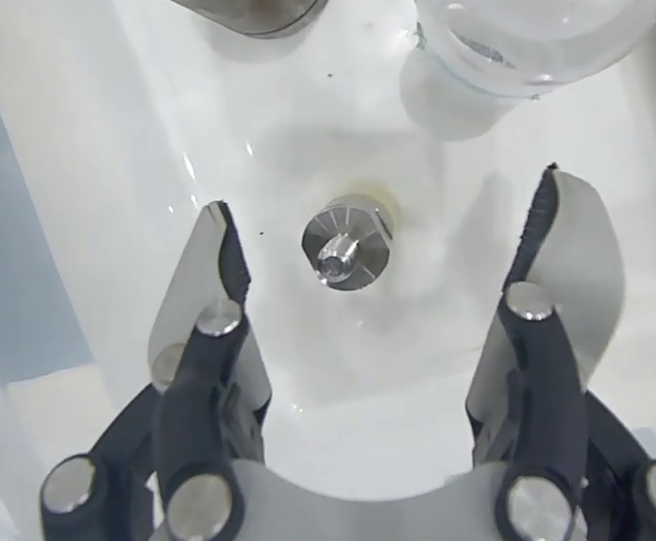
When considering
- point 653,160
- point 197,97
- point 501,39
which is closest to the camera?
point 501,39

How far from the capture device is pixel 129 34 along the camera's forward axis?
16.5cm

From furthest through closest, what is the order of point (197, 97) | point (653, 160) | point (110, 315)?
point (110, 315) → point (197, 97) → point (653, 160)

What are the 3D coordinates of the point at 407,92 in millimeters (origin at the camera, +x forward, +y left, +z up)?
(151, -26, 62)

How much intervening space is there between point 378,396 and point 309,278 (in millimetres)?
56

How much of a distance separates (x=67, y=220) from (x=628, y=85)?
21.7 centimetres

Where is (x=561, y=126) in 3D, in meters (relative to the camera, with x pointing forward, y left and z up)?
(0.142, -0.079, 0.049)

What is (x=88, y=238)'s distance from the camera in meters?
0.193

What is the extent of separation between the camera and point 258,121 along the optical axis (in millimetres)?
167

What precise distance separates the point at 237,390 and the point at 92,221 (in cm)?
13.8

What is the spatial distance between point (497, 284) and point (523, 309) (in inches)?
3.32

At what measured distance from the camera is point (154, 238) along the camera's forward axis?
187mm

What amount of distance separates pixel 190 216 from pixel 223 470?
5.09 inches

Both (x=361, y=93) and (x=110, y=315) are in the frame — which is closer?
(x=361, y=93)

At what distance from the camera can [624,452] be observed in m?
0.073

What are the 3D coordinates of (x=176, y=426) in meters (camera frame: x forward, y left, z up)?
(0.078, 0.024, -0.024)

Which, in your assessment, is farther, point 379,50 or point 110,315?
point 110,315

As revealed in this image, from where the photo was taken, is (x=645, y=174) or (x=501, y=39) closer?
(x=501, y=39)

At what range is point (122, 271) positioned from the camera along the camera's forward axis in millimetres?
194

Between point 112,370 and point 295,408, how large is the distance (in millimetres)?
79

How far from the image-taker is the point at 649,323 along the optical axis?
15.3cm

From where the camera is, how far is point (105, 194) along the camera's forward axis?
0.608ft

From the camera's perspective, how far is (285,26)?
0.471ft
